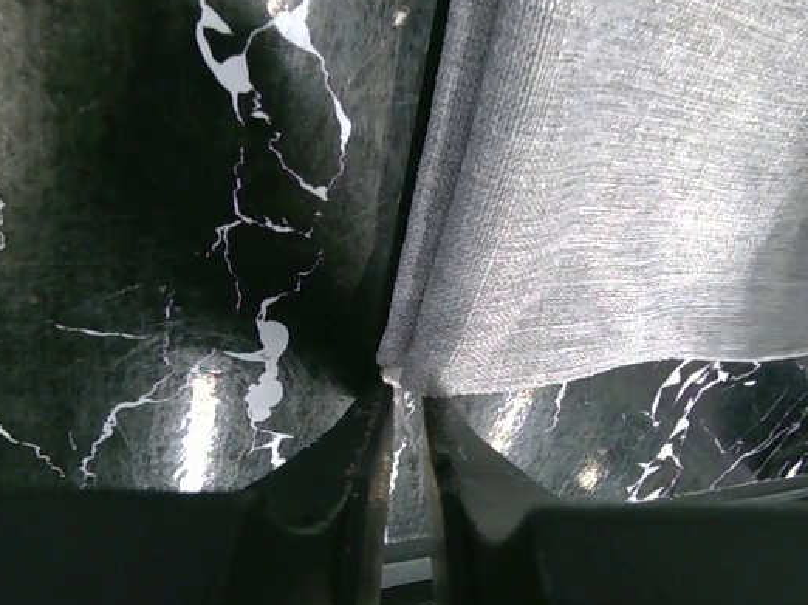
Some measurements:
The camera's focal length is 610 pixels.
### The grey cloth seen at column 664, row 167: how far in front of the fingers, along the direction the hand points? Answer in centimetres.
3.4

### Should the hand be moved left or right to match up with the grey cloth?
right

